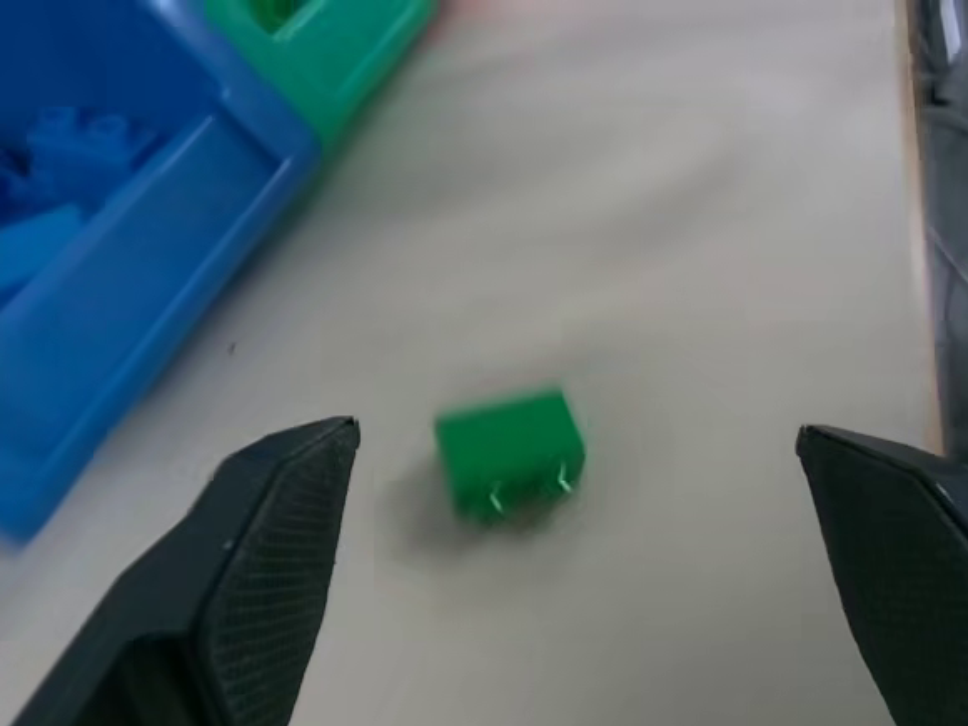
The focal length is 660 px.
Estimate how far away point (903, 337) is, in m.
0.18
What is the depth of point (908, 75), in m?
0.26
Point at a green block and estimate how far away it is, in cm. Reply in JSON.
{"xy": [511, 449], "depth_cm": 14.6}
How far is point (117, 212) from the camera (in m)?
0.14
